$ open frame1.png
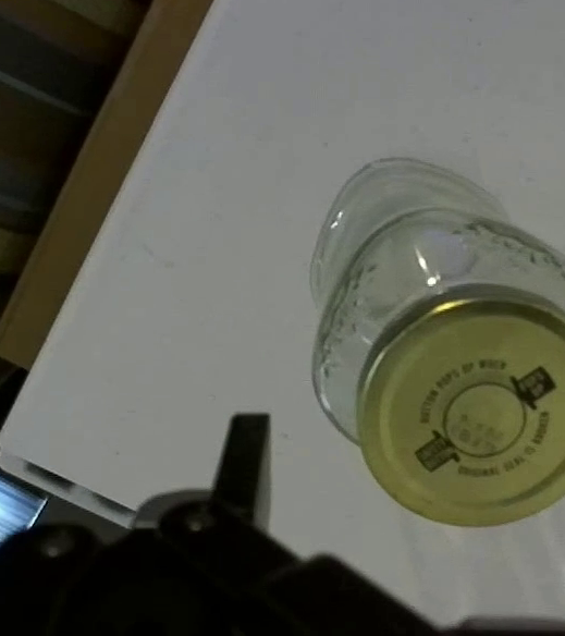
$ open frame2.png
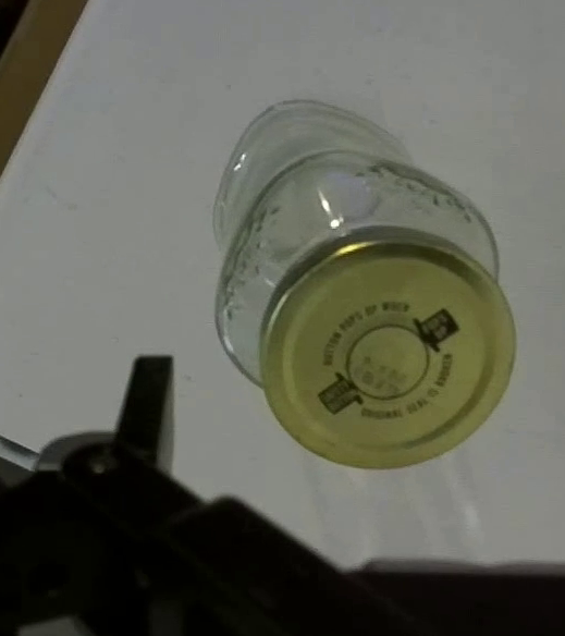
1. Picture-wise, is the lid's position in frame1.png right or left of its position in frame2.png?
right
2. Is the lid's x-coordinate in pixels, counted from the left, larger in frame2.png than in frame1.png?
no
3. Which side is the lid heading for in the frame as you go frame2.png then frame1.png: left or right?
right
